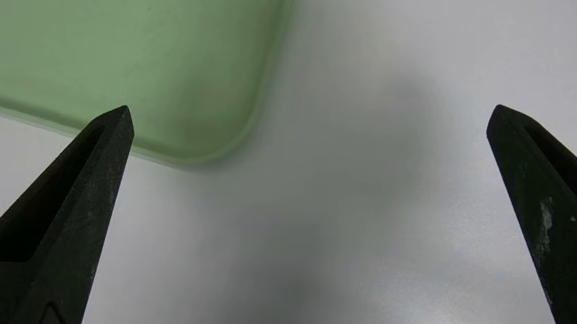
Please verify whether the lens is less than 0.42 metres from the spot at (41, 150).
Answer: yes
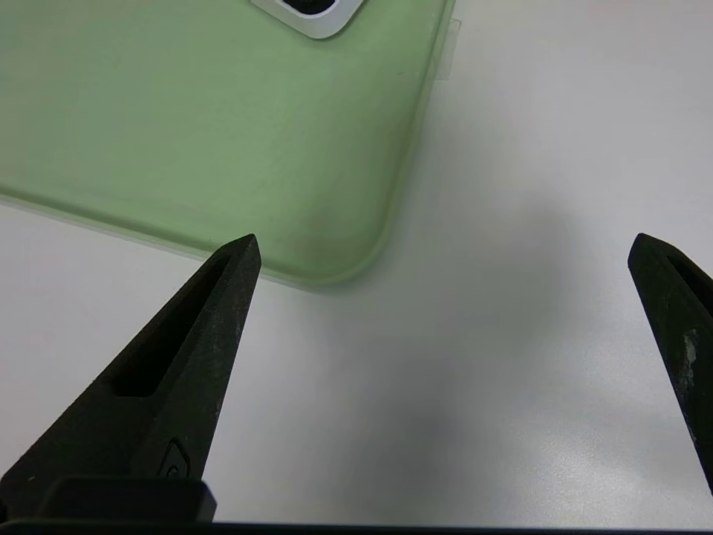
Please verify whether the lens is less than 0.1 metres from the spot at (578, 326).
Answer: no
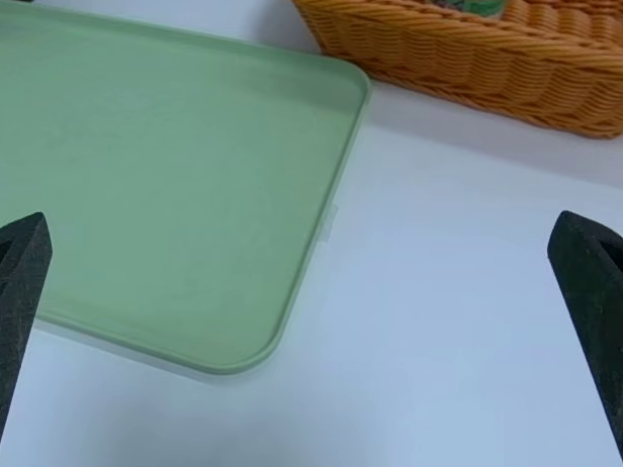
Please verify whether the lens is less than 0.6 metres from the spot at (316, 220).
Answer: yes
